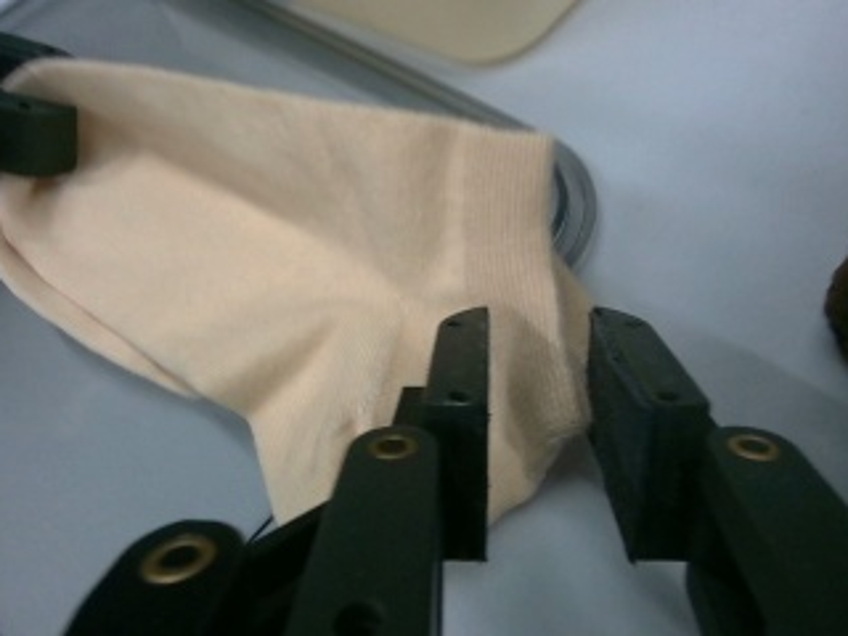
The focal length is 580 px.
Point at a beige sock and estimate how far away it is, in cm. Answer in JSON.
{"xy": [261, 242], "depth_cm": 13.5}
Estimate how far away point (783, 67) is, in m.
0.154
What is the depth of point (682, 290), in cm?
13.0
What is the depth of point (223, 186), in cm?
14.5
